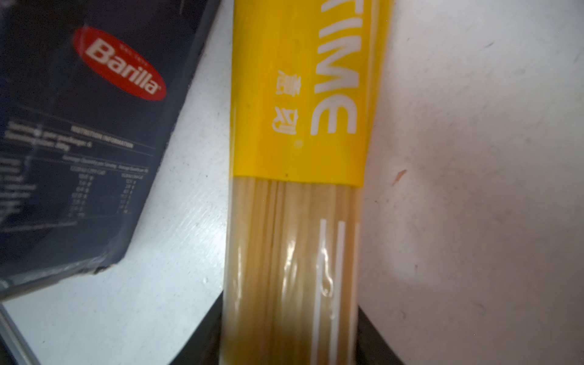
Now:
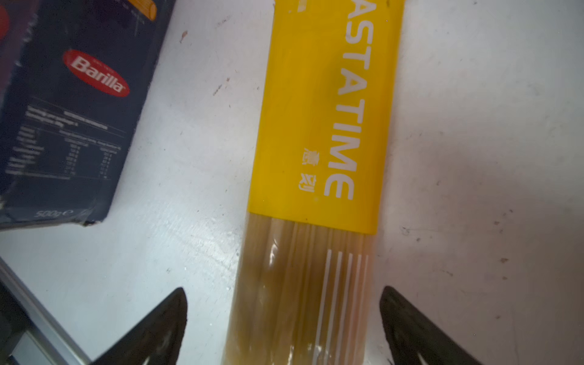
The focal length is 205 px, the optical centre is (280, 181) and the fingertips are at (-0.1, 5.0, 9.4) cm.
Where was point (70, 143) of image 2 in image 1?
[79, 172]
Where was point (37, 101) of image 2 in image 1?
[29, 113]
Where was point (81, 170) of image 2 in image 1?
[93, 209]
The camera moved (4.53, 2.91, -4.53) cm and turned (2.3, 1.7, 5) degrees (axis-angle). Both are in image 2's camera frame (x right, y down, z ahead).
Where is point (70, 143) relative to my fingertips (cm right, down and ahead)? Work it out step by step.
Match in image 1: (79, 172)
Lens distortion: small
With the camera's turn undone = (79, 172) rotated by (-2.3, -1.7, -5) degrees = (67, 198)
Parallax in y = 198 - 143 = 55 px
Pixels from centre = 198 - 181 = 17 px
Depth = (focal length * move down - pixels from centre * move ahead) / parallax = (205 * 2.91 - 17 * (-4.53)) / 55 = (596.55 - (-77.01)) / 55 = 673.56 / 55 = 12.2 cm
Right of the camera = (x - centre x) * depth / focal length = (70 - 280) * 12.2 / 205 = -12.5 cm
Down from the camera = (y - centre y) * depth / focal length = (143 - 181) * 12.2 / 205 = -2.3 cm
Offset = (right, down, depth) - fingertips = (-12.5, -2.3, 12.2) - (-0.1, 5.0, 9.4) = (-12.4, -7.3, 2.8) cm
Between the fingers? no
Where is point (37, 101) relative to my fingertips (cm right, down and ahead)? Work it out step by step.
Match in image 1: (29, 113)
Lens distortion: small
With the camera's turn undone = (29, 113) rotated by (-2.3, -1.7, -5) degrees = (11, 142)
Parallax in y = 142 - 101 = 41 px
Pixels from centre = 142 - 181 = -39 px
Depth = (focal length * move down - pixels from centre * move ahead) / parallax = (205 * 2.91 - (-39) * (-4.53)) / 41 = (596.55 - 176.67) / 41 = 419.88 / 41 = 10.2 cm
Right of the camera ≈ -12.1 cm
Down from the camera ≈ -3.8 cm
Offset = (right, down, depth) - fingertips = (-12.1, -3.8, 10.2) - (-0.1, 5.0, 9.4) = (-12.0, -8.8, 0.8) cm
Between the fingers? no
